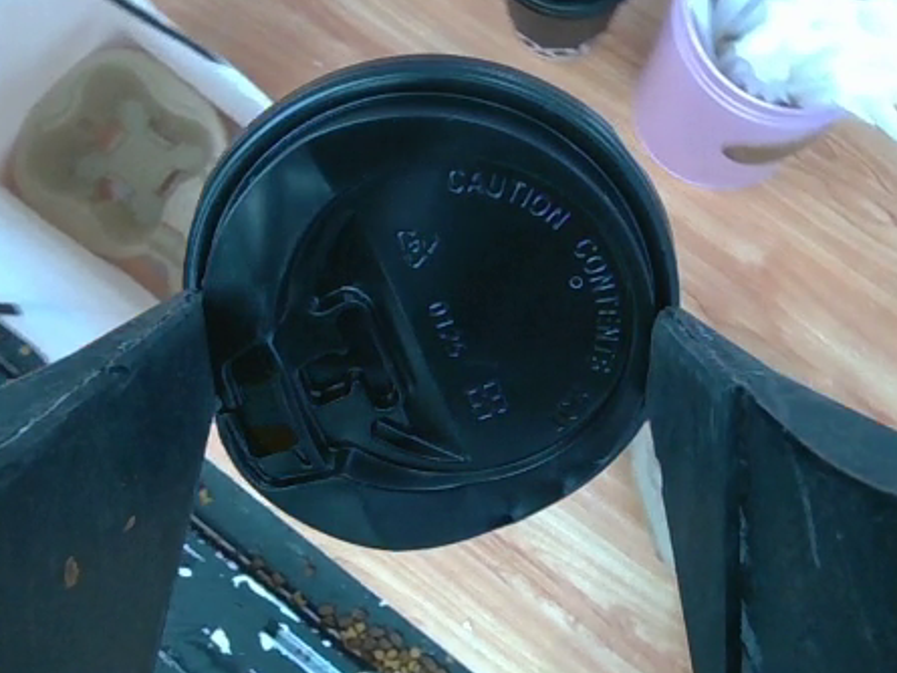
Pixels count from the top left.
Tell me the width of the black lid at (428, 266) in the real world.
About 7.6 centimetres.

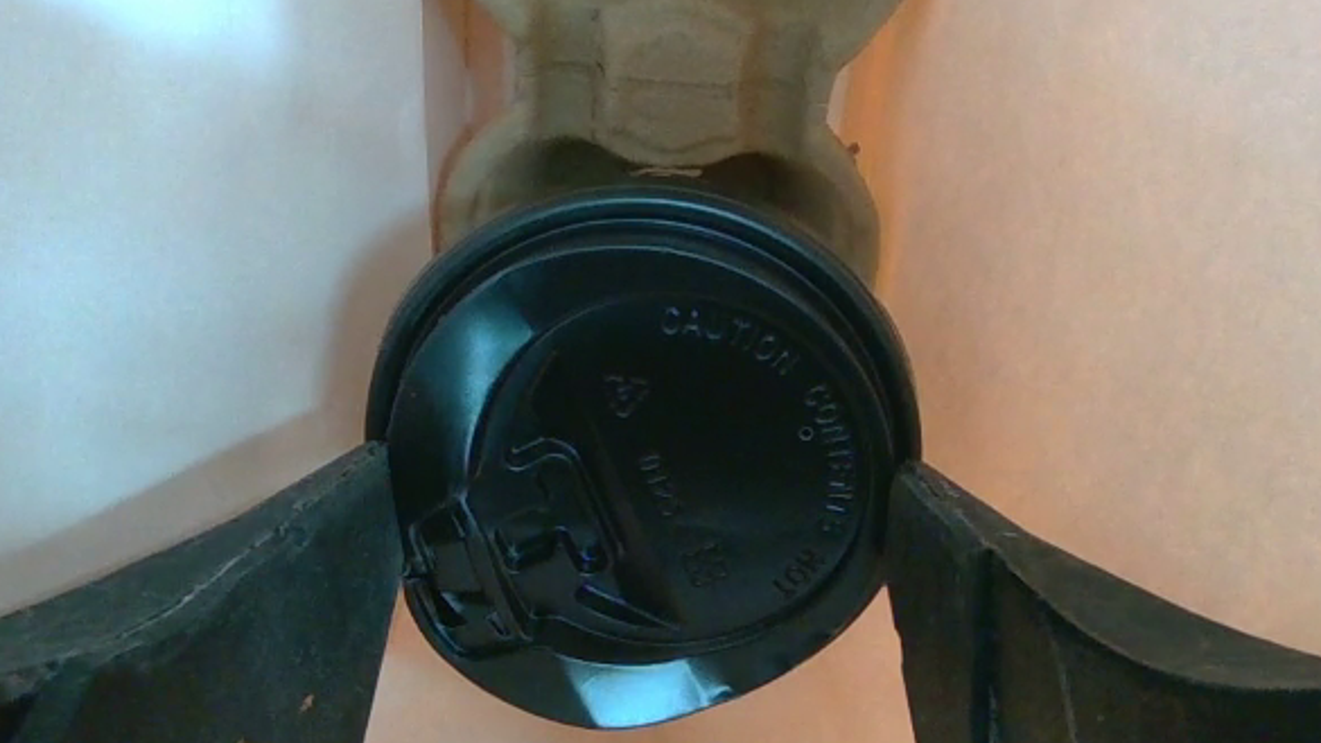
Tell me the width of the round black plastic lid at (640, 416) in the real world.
About 7.5 centimetres.

